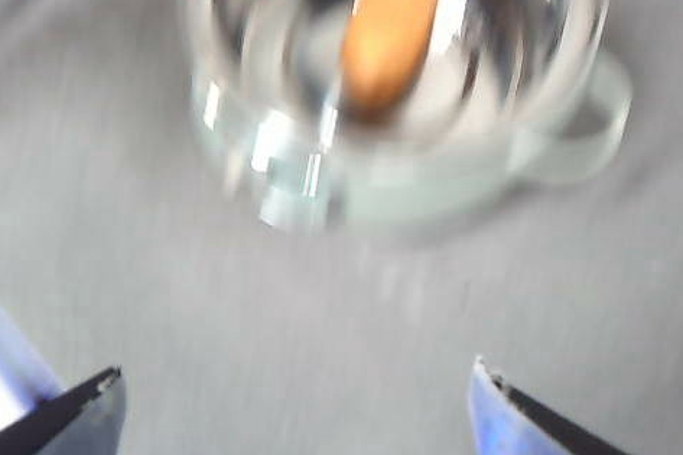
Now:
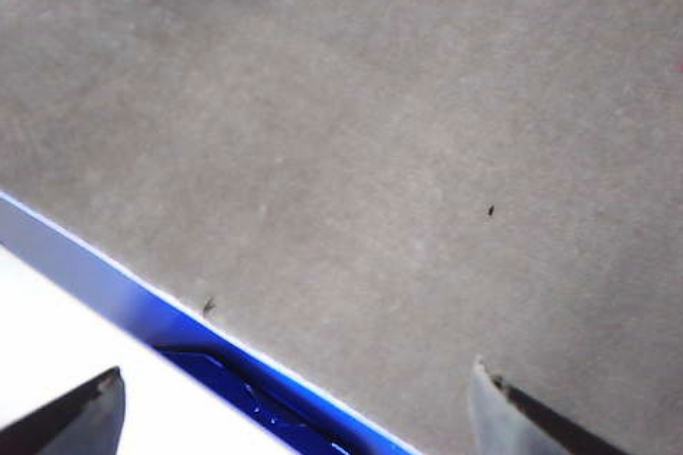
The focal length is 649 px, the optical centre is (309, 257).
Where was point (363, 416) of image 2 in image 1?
out of view
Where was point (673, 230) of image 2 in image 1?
out of view
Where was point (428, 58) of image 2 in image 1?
[439, 393]
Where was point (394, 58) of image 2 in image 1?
[411, 381]
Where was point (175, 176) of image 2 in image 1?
[194, 420]
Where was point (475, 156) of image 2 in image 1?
out of view
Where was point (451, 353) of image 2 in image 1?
out of view
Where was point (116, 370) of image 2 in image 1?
on the gripper
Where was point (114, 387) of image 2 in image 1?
on the gripper
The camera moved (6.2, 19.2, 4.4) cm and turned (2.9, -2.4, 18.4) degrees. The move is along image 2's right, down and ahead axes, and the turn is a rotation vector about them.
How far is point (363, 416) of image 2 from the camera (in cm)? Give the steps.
In image 1: out of view, so can't triangulate
Estimated depth ≈ 32.7 cm
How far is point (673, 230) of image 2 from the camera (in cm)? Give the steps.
In image 1: out of view, so can't triangulate
Estimated depth ≈ 32.8 cm
